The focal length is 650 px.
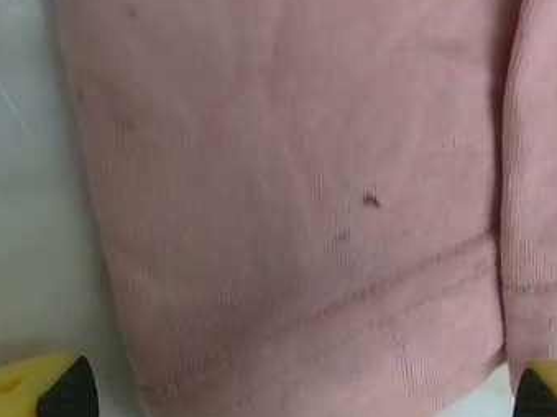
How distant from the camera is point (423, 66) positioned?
0.12 m

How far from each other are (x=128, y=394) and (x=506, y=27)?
0.325ft

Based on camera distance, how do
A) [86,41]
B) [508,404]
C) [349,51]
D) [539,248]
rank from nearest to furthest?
[86,41], [349,51], [539,248], [508,404]

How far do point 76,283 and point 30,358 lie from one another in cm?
1.2

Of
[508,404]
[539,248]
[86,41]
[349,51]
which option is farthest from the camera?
[508,404]

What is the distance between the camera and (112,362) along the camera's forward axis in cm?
10.4

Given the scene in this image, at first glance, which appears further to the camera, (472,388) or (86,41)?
(472,388)

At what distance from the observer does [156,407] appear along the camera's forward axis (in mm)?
103

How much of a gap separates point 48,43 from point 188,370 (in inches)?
2.11

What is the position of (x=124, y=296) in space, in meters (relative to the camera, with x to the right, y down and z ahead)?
(-0.023, 0.013, 0.099)

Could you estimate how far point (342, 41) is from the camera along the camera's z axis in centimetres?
11.1

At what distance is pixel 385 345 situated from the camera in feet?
0.43

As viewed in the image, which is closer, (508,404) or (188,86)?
(188,86)

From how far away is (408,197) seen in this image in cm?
12.6

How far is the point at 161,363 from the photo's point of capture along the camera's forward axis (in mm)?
102

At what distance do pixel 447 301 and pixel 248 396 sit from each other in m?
0.05

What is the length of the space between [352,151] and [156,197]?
0.04 m

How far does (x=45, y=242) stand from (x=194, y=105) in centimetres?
2.9

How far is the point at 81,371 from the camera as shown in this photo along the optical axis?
0.09 m

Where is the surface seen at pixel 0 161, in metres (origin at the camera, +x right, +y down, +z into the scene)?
(-0.037, -0.006, 0.088)

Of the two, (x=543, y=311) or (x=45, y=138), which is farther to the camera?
(x=543, y=311)

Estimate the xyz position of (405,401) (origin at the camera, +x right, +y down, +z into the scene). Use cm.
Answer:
(2.6, 3.9, 13.3)

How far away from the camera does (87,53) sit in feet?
0.29
